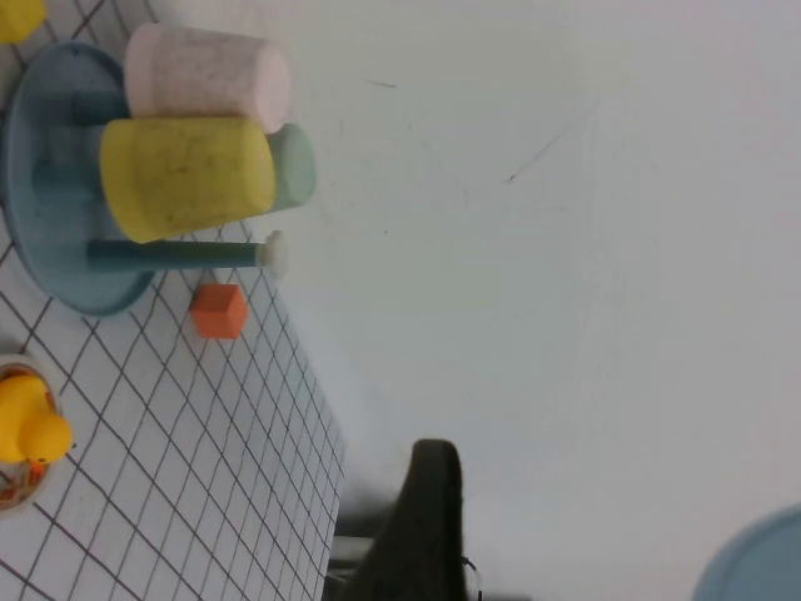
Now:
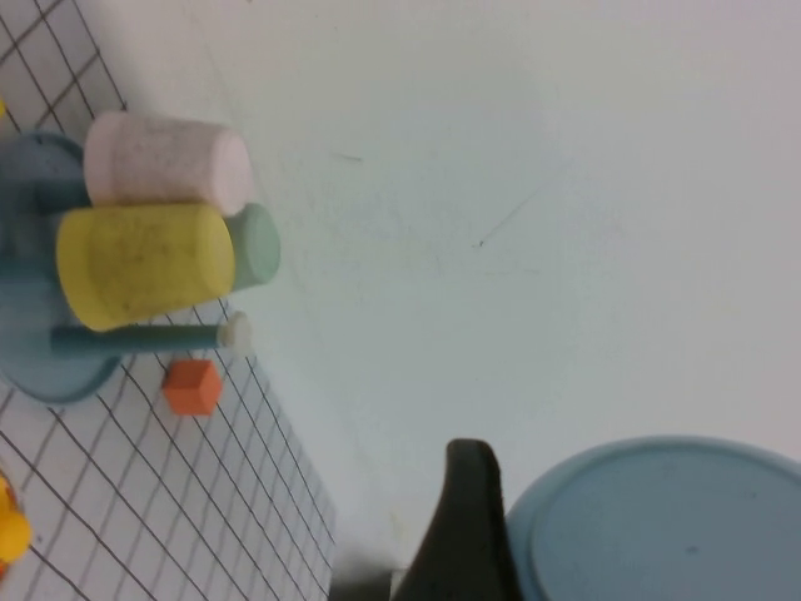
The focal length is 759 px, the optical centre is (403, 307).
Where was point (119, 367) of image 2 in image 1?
[150, 286]
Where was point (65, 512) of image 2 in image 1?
[98, 422]
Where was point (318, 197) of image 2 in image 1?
[348, 125]
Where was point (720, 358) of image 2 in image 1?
[740, 304]
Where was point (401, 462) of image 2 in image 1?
[414, 398]
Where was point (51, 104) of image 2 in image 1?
[86, 15]
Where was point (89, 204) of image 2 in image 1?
[129, 116]
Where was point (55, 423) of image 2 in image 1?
[90, 335]
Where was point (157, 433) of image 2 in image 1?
[184, 354]
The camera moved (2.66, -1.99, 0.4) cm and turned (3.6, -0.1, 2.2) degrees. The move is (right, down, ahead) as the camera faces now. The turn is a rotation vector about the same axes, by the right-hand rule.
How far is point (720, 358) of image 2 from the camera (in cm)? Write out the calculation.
Match in image 1: (740, 304)
Lens distortion: small
With the camera's turn undone = (740, 304) rotated by (-3.6, 0.1, -2.2) degrees = (743, 339)
Shift in x = 743 - 720 = 23 px
Pixels from centre = 743 - 403 = 340 px
Depth = (focal length · move right - pixels from centre · move ahead) / shift = (759 · 2.66 - 340 · 0.4) / 23 = (2018.94 - 136) / 23 = 1882.94 / 23 = 81.9 cm
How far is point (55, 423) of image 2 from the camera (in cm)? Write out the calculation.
Match in image 1: (90, 335)
Lens distortion: small
With the camera's turn undone = (90, 335) rotated by (-3.6, 0.1, -2.2) degrees = (92, 395)
Shift in x = 92 - 55 = 37 px
Pixels from centre = 92 - 403 = -311 px
Depth = (focal length · move right - pixels from centre · move ahead) / shift = (759 · 2.66 - (-311) · 0.4) / 37 = (2018.94 - (-124.4)) / 37 = 2143.34 / 37 = 57.9 cm
